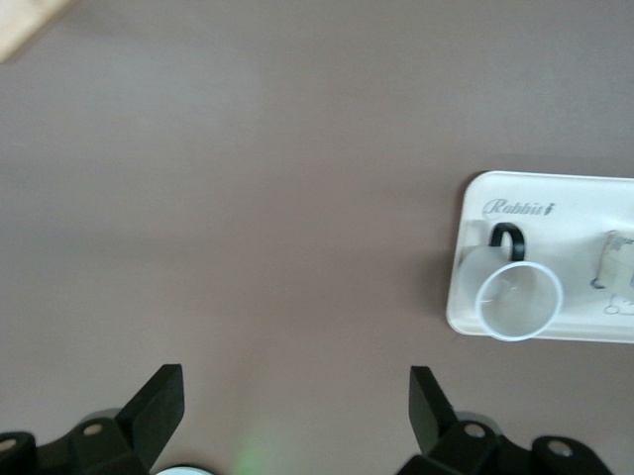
In inches, what are the coordinates of the black handle in a camera-aligned frame (x forward, y left, z up) whose origin is the gripper's fingertip point? -> (10.0, -9.0, 2.2)
Tell me the x, y, z offset in inches from the gripper's fingertips to the cup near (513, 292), along camera axes x forward, y left, z up. -> (13.5, -10.5, -0.2)
